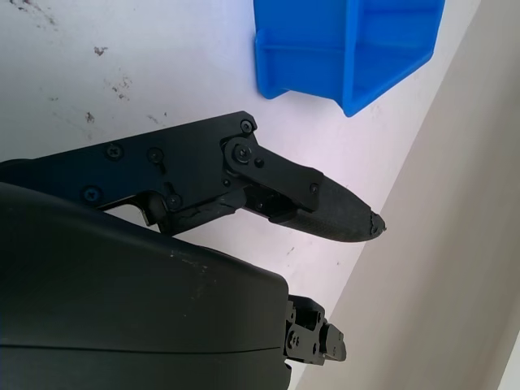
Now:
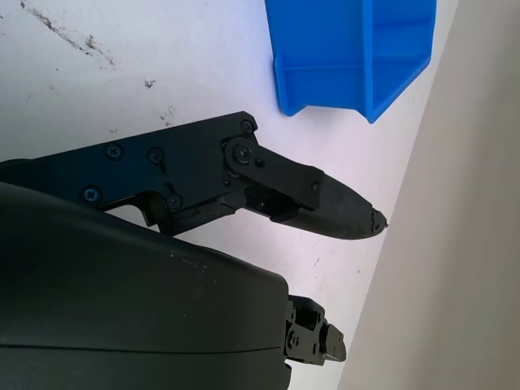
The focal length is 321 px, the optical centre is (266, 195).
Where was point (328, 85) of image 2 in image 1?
[309, 70]
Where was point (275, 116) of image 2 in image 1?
[254, 98]
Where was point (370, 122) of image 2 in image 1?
[348, 115]
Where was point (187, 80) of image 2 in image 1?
[147, 49]
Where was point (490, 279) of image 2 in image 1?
[469, 286]
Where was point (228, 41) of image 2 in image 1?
[201, 11]
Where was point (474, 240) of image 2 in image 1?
[459, 245]
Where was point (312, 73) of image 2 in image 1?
[293, 55]
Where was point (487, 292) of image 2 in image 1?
[464, 298]
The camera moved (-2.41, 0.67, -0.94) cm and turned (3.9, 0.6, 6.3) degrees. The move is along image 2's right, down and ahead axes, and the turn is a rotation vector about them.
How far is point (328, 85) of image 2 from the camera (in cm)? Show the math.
In image 1: (309, 70)
Lens distortion: small
With the camera's turn undone = (309, 70) rotated by (-3.9, -0.6, -6.3) degrees = (292, 91)
Parallax in x = 292 − 328 = -36 px
Pixels from centre = 292 − 266 = 26 px
Depth = (focal length × move right − pixels from centre × move ahead) / parallax = (321 × (-2.41) − 26 × (-0.94)) / (-36) = (-773.61 − (-24.44)) / (-36) = -749.17 / (-36) = 20.8 cm
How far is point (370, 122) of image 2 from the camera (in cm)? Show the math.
In image 1: (348, 115)
Lens distortion: small
With the camera's turn undone = (348, 115) rotated by (-3.9, -0.6, -6.3) degrees = (335, 130)
Parallax in x = 335 − 370 = -35 px
Pixels from centre = 335 − 266 = 69 px
Depth = (focal length × move right − pixels from centre × move ahead) / parallax = (321 × (-2.41) − 69 × (-0.94)) / (-35) = (-773.61 − (-64.86)) / (-35) = -708.75 / (-35) = 20.2 cm
